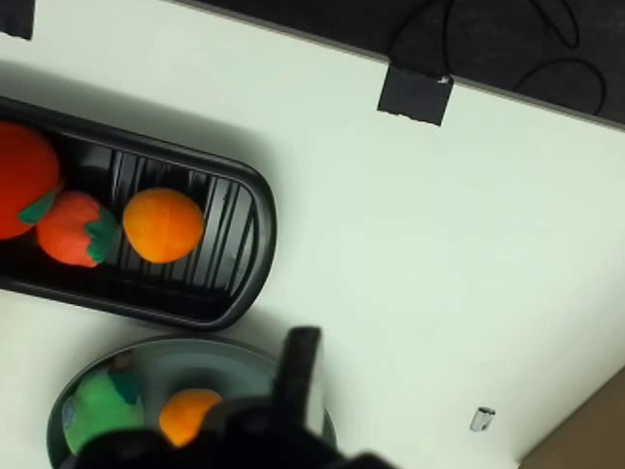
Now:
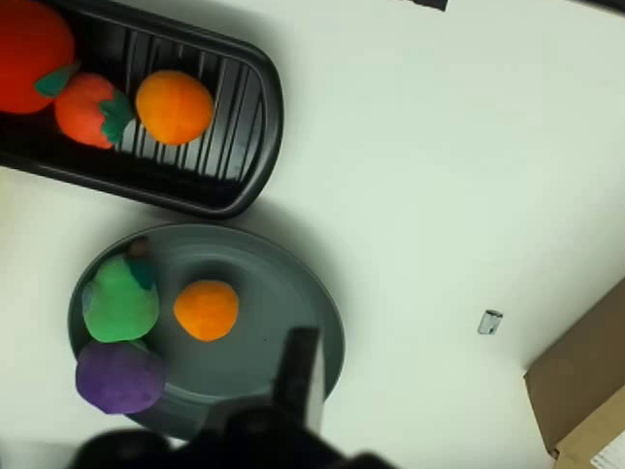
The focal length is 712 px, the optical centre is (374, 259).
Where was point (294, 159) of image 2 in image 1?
[285, 268]
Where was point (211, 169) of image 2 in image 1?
[198, 280]
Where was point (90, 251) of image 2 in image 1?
[72, 366]
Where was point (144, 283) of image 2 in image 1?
[128, 396]
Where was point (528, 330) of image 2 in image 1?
[520, 426]
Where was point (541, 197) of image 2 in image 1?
[534, 300]
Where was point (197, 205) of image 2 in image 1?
[184, 318]
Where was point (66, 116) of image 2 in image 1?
[50, 239]
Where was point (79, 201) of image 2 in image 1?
[60, 313]
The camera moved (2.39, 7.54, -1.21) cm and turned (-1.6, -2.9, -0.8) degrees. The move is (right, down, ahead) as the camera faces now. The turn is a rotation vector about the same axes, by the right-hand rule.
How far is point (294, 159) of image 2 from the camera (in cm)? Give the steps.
In image 1: (285, 268)
Lens distortion: small
Corrected for the turn = (285, 268) rotated by (1.6, 2.9, 0.8) degrees = (321, 247)
Shift in y = 247 - 159 = 88 px
Pixels from centre = 247 - 259 = -12 px
Depth = (focal length · move down - pixels from centre · move ahead) / shift = (712 · 7.54 - (-12) · (-1.21)) / 88 = (5368.48 - 14.52) / 88 = 5353.96 / 88 = 60.8 cm
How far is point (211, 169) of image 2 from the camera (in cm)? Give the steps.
In image 1: (198, 280)
Lens distortion: small
Corrected for the turn = (198, 280) rotated by (1.6, 2.9, 0.8) degrees = (236, 258)
Shift in y = 258 - 169 = 89 px
Pixels from centre = 258 - 259 = -1 px
Depth = (focal length · move down - pixels from centre · move ahead) / shift = (712 · 7.54 - (-1) · (-1.21)) / 89 = (5368.48 - 1.21) / 89 = 5367.27 / 89 = 60.3 cm
